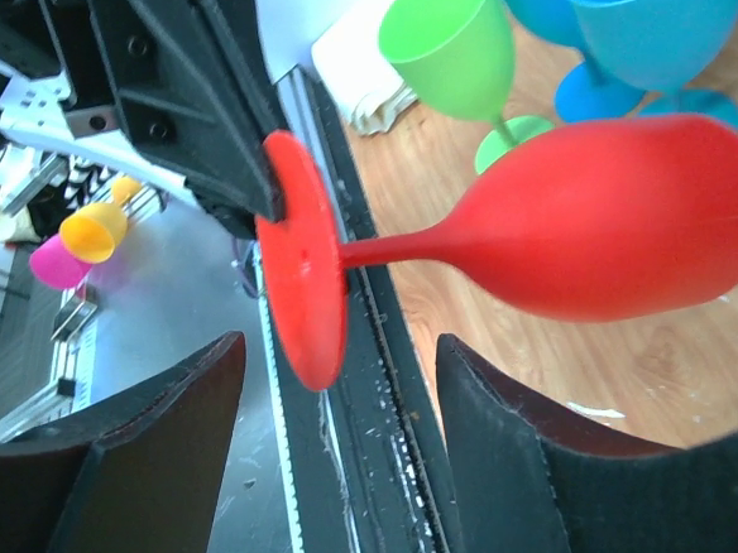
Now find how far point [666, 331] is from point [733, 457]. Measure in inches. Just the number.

13.0

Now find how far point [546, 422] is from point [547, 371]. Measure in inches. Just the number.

11.6

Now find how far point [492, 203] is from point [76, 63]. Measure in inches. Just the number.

6.2

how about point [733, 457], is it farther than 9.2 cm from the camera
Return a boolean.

False

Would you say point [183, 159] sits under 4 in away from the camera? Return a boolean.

False

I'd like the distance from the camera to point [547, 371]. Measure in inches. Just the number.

13.9

